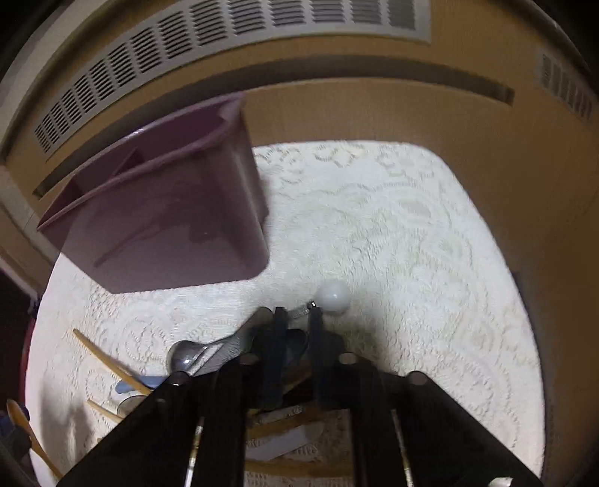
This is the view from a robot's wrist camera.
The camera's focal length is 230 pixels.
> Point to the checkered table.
not visible
